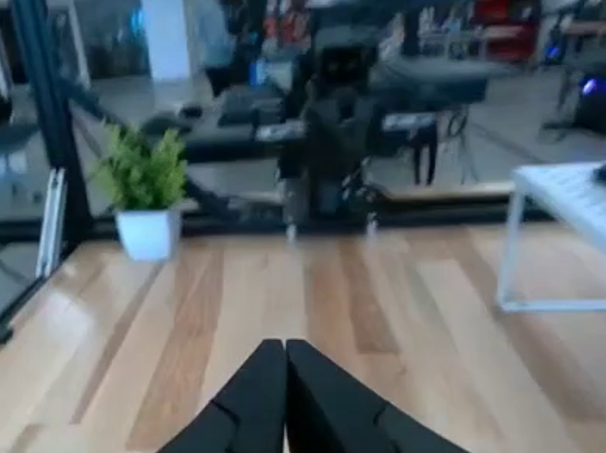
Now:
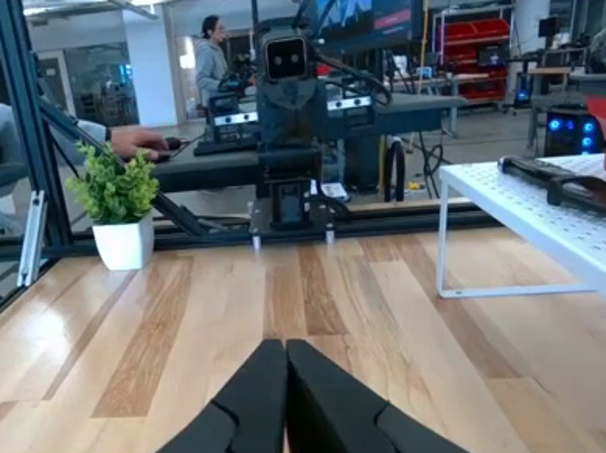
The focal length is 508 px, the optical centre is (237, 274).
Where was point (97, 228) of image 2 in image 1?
[121, 214]
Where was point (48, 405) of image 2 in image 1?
[78, 431]
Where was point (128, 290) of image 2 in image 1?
[155, 286]
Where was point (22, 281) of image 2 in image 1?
[41, 272]
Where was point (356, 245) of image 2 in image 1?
[401, 239]
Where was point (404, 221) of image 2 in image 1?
[453, 211]
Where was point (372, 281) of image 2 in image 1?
[422, 286]
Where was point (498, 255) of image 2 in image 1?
[561, 259]
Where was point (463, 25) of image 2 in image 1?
out of view
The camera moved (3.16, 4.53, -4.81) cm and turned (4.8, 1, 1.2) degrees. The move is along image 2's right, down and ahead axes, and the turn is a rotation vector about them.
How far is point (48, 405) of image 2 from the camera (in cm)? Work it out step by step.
Same point in image 1: (78, 431)
Lens distortion: small
Corrected for the turn = (78, 431) rotated by (-4.8, -1, -1.2) degrees = (67, 484)
Shift in y = 484 − 405 = 79 px
Pixels from centre = 484 − 274 = 210 px
Depth = (focal length × move down − pixels from centre × move ahead) / shift = (508 × 4.53 − 210 × (-4.81)) / 79 = (2301.24 − (-1010.1)) / 79 = 3311.34 / 79 = 41.9 cm
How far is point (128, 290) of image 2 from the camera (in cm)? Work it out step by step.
Same point in image 1: (155, 286)
Lens distortion: small
Corrected for the turn = (155, 286) rotated by (-4.8, -1, -1.2) degrees = (146, 331)
Shift in y = 331 − 290 = 41 px
Pixels from centre = 331 − 274 = 57 px
Depth = (focal length × move down − pixels from centre × move ahead) / shift = (508 × 4.53 − 57 × (-4.81)) / 41 = (2301.24 − (-274.17)) / 41 = 2575.41 / 41 = 62.8 cm
